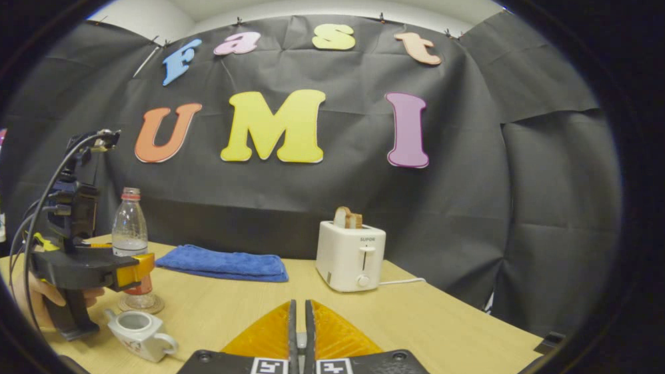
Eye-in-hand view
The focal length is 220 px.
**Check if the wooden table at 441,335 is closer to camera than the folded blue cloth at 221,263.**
Yes.

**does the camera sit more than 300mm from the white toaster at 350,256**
Yes.

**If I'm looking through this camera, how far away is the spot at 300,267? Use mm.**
578mm.

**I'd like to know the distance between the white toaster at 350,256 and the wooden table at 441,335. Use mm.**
267mm.

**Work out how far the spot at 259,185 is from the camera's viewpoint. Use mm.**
640mm.

